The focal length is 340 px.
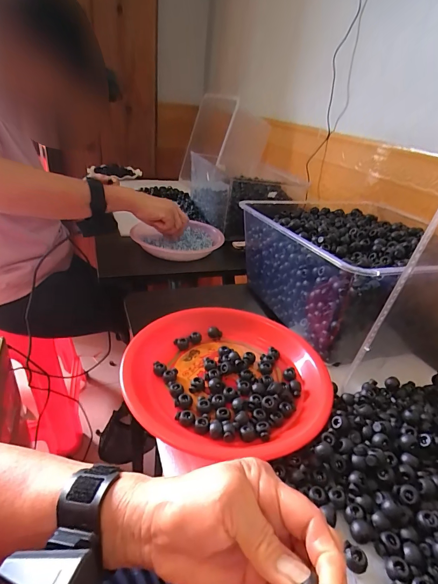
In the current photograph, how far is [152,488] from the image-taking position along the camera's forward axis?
241 millimetres

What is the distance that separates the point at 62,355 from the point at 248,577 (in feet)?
3.840

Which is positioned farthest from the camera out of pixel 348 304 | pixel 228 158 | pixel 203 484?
pixel 228 158

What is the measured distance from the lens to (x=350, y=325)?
40.0 cm

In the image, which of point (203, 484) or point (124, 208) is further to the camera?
point (124, 208)

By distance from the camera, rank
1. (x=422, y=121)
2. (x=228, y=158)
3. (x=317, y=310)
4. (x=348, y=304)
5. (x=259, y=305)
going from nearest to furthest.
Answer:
(x=348, y=304) → (x=317, y=310) → (x=259, y=305) → (x=422, y=121) → (x=228, y=158)

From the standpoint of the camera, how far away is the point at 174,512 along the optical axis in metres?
0.217

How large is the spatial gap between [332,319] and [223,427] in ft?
0.602

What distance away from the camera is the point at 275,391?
367 mm

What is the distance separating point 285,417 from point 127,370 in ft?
0.584

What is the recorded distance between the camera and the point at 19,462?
11.04 inches

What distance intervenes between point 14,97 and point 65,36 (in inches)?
17.94

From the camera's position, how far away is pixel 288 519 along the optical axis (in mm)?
216

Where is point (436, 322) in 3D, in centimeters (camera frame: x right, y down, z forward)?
(28.5, 4.0, 44.4)

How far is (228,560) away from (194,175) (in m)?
1.004

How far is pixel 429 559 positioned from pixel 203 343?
29.7cm

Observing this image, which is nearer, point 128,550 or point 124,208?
point 128,550

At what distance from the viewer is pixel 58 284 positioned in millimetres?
897

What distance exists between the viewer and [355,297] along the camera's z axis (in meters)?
0.374

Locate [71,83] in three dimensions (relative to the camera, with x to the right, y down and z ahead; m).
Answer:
(-0.329, -0.465, 0.755)

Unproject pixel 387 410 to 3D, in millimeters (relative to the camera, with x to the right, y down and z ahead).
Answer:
(178, 124, 358)

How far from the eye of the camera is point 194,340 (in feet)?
1.492

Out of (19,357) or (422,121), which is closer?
(422,121)
